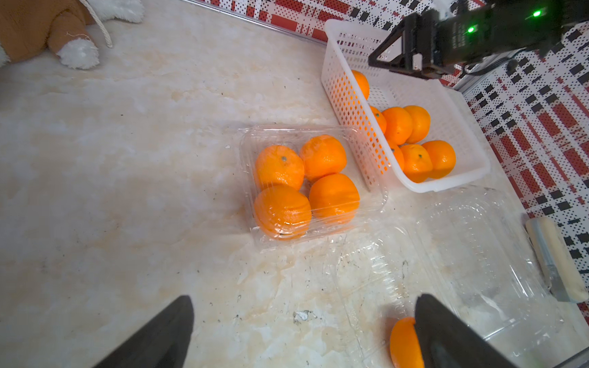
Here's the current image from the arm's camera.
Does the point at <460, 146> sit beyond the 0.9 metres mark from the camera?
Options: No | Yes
No
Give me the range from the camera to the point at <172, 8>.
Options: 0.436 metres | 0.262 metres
0.436 metres
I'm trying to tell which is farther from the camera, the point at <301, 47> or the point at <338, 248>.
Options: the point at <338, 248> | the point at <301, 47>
the point at <301, 47>
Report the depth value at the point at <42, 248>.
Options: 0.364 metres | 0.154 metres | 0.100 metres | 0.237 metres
0.237 metres
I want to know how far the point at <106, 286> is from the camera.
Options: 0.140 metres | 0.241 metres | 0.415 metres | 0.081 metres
0.241 metres
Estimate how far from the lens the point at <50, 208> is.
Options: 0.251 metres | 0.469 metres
0.251 metres
